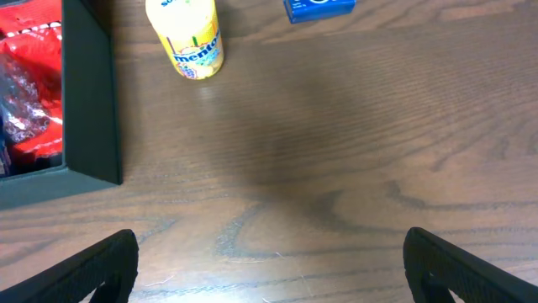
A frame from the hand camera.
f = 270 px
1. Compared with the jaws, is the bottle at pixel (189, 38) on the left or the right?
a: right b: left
b
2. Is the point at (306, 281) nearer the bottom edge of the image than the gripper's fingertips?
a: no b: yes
b
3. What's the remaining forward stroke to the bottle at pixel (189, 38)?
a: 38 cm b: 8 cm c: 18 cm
c
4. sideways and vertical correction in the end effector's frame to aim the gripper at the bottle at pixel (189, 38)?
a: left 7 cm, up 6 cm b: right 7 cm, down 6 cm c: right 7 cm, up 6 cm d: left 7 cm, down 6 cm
a
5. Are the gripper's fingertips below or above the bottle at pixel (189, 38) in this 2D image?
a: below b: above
a
